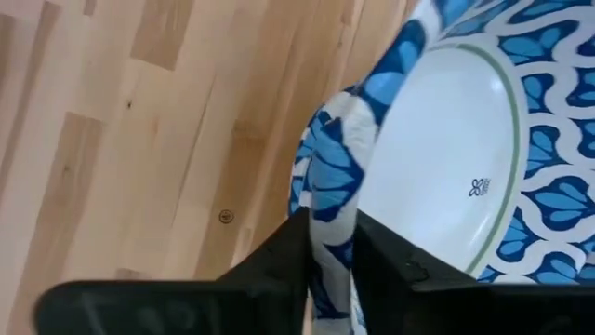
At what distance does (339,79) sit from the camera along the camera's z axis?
1.143 feet

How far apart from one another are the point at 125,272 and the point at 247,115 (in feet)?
0.701

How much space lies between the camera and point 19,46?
0.961ft

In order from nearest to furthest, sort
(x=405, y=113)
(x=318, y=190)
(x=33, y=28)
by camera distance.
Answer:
(x=318, y=190) → (x=405, y=113) → (x=33, y=28)

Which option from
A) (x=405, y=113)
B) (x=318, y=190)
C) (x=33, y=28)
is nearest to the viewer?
(x=318, y=190)

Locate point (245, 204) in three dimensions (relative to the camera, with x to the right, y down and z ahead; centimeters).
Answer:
(-6.3, 3.9, 33.8)

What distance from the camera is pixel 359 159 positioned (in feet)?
0.249

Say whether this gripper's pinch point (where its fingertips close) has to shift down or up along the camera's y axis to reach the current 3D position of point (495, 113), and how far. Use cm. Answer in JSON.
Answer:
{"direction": "up", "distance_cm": 5.5}

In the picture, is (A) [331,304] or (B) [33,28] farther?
(B) [33,28]

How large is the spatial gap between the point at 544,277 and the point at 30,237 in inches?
17.46

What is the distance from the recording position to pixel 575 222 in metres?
0.184

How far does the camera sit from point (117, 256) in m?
0.322

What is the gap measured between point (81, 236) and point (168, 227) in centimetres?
8.7

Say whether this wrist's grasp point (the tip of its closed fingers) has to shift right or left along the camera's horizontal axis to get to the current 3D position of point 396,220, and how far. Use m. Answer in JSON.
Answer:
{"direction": "right", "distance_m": 0.050}

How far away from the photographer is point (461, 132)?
19.9 cm

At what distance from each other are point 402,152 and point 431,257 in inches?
5.00

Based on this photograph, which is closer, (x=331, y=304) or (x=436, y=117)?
(x=331, y=304)

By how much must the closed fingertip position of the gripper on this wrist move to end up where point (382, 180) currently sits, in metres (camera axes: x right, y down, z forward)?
(0.039, -0.012, 0.077)

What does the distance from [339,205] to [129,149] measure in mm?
306

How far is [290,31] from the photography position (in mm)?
336

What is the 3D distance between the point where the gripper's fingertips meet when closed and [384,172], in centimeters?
8.8

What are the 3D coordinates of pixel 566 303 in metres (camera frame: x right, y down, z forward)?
(0.031, 0.016, 0.035)

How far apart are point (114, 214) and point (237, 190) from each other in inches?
5.13

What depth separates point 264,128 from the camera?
338mm

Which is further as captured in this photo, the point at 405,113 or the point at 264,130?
the point at 264,130

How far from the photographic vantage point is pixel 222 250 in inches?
13.29

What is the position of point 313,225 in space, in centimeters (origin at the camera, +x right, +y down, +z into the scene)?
(0.3, 1.5, 8.4)
